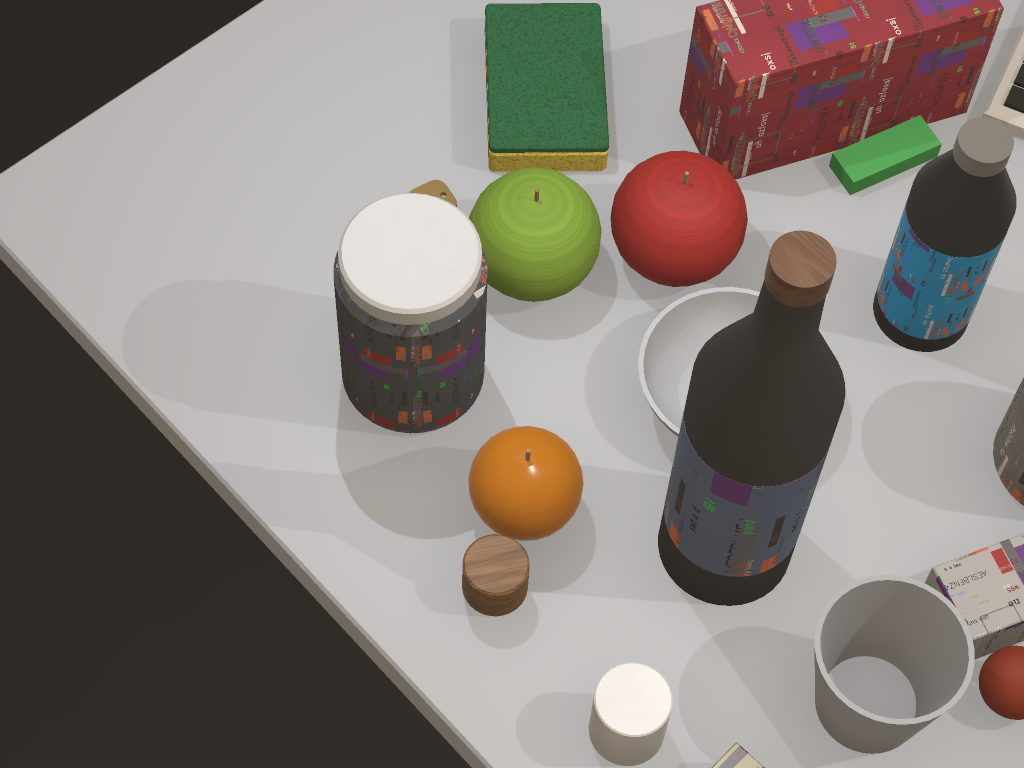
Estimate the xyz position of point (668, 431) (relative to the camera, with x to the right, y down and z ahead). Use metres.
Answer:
(0.091, 0.028, 1.236)

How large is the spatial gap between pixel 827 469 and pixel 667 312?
13.0 cm

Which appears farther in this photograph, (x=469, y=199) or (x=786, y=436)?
(x=469, y=199)

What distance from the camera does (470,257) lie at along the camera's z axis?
3.705 ft

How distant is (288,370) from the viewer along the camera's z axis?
1.248 metres

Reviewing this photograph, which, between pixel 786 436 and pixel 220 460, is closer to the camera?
pixel 786 436

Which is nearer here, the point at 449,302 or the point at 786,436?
the point at 786,436

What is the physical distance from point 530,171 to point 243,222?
186 millimetres

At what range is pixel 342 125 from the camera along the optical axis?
4.383 feet

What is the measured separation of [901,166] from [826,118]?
0.062 m

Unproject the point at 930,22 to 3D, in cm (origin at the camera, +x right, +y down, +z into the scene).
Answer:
(24.8, -21.4, 125.5)

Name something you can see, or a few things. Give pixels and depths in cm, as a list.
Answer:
- sponge (545,87): 132.1 cm
- cylinder (630,714): 110.0 cm

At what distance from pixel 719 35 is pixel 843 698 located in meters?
0.406

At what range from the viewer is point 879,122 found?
1325 millimetres

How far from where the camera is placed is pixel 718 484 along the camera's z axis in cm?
106.4

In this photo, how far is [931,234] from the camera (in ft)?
3.832

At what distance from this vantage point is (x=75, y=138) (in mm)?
1325

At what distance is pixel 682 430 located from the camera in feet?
3.530
